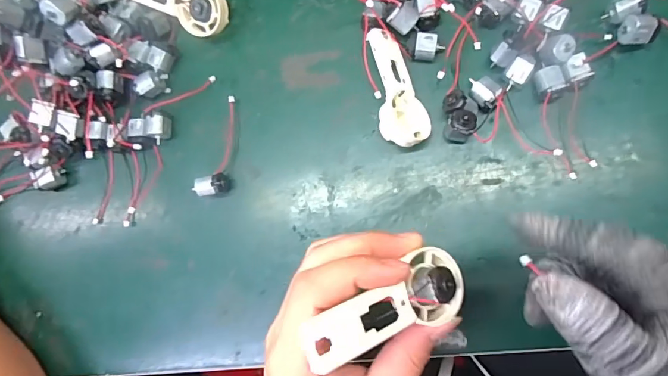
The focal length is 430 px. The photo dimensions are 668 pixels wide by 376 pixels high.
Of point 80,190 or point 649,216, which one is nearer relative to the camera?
point 649,216

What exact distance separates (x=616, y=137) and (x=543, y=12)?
108 millimetres

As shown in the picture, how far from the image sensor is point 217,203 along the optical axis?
0.37 meters

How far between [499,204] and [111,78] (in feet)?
1.10

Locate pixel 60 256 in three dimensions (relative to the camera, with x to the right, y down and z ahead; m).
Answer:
(-0.242, 0.062, 0.394)

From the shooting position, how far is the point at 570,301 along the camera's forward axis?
181 millimetres

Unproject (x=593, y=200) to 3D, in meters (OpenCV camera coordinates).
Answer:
(0.195, 0.009, 0.306)

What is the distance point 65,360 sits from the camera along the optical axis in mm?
383

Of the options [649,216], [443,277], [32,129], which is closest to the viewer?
[443,277]

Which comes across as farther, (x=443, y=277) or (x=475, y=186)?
(x=475, y=186)

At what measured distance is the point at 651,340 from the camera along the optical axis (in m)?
0.17

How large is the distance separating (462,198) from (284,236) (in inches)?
5.81

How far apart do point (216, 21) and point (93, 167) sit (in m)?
0.17

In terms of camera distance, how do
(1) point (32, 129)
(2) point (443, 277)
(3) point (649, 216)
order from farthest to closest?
(1) point (32, 129)
(3) point (649, 216)
(2) point (443, 277)

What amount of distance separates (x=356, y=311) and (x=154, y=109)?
271 mm

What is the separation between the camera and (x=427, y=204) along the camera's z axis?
33.2 centimetres

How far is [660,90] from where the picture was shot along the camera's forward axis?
300mm

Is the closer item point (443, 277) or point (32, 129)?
point (443, 277)

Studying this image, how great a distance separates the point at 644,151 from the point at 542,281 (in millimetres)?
187

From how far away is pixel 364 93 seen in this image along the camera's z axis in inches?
13.74

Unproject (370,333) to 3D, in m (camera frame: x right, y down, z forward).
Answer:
(0.017, 0.068, 0.194)

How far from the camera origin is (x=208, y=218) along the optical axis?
370mm

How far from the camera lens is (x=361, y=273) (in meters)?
0.20
